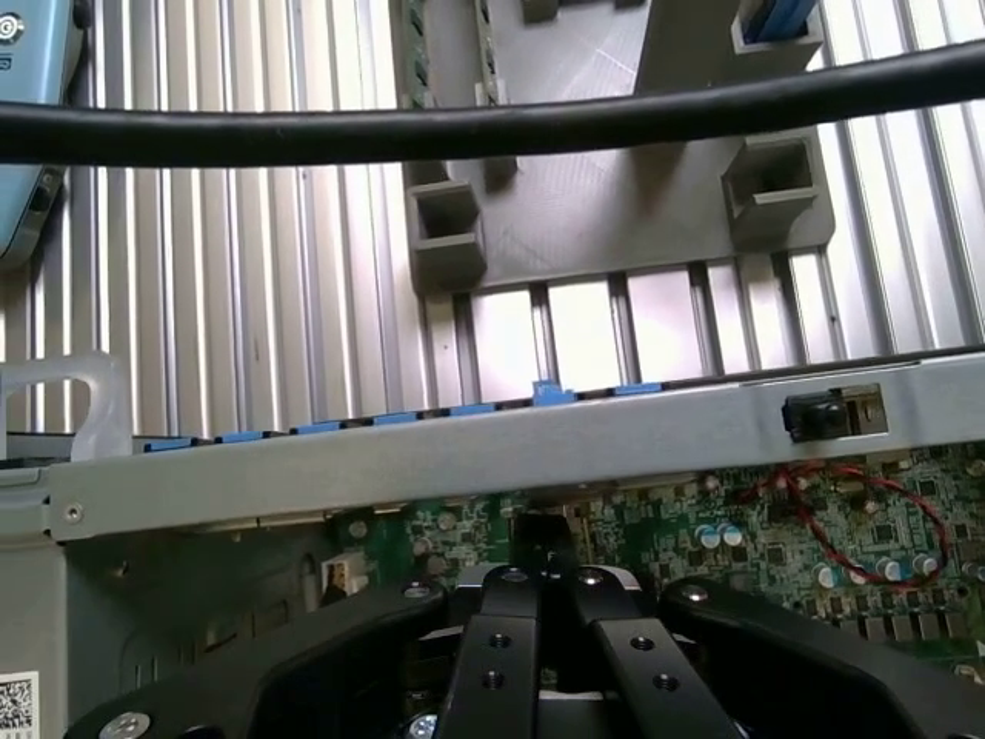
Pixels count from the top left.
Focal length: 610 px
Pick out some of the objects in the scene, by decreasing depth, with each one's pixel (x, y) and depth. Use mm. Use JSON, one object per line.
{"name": "green circuit board", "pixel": [668, 528], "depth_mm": 266}
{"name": "red wire", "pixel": [785, 474], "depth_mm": 258}
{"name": "white plastic handle", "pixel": [106, 430], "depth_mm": 165}
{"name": "black connector", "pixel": [822, 416], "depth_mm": 119}

